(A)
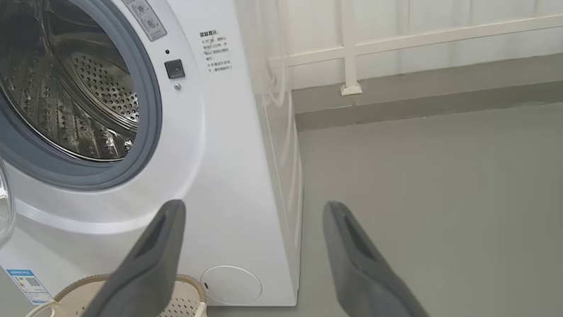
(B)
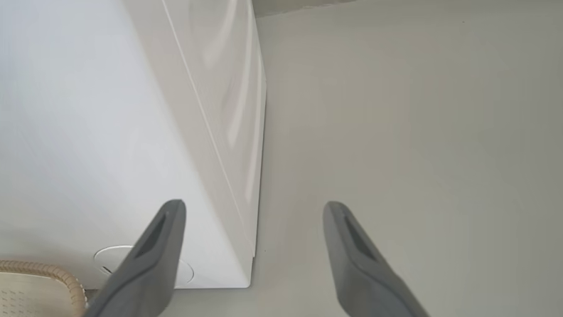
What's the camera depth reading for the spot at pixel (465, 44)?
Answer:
76.5 cm.
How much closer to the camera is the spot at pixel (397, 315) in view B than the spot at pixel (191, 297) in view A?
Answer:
50.2 cm.
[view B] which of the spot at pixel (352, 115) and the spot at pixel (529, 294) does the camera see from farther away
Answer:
The spot at pixel (352, 115).
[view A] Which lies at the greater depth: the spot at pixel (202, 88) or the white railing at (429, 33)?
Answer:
The white railing at (429, 33).
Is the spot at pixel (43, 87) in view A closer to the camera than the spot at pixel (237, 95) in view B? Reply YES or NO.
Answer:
NO.
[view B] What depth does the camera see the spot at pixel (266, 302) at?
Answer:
42.6 cm.
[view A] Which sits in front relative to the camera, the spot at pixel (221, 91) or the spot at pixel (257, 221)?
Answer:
The spot at pixel (221, 91).
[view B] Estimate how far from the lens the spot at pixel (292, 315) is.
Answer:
41.4 cm.
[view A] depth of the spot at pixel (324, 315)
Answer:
63.6 cm.
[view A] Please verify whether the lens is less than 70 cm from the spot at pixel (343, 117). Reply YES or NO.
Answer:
NO.
